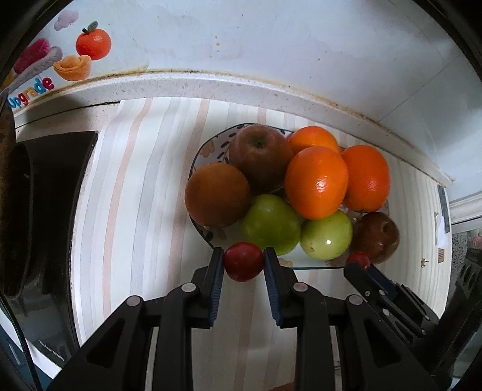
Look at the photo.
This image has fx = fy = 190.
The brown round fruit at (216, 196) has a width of 0.052 m.
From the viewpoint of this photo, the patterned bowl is 0.192 m away.
